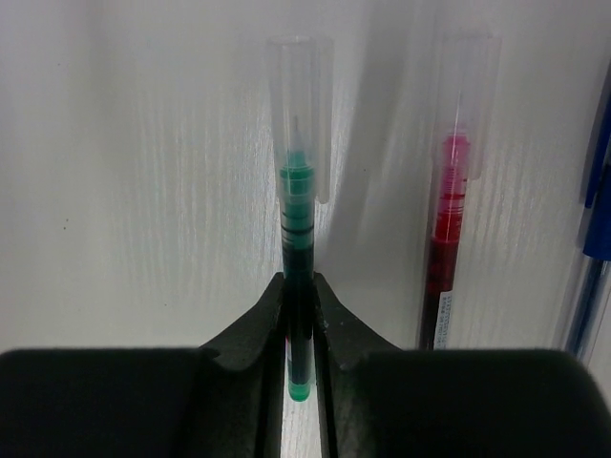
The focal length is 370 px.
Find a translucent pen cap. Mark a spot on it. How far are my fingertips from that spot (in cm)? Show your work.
Where the fingertips would meet: pixel (299, 282), depth ≈ 14.9 cm
Translucent pen cap: pixel (300, 61), depth ≈ 13.2 cm
Forward = object depth − fingertip depth = 13.2 − 14.9 = -1.7 cm
Right of the fingertips ≈ 0.1 cm
Down from the fingertips ≈ -8.0 cm
Distance = √(forward² + right² + down²) = √((-1.7)² + 0.1² + (-8.0)²) = 8.2 cm
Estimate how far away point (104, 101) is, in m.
0.156
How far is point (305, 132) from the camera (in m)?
0.137
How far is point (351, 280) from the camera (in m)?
0.147
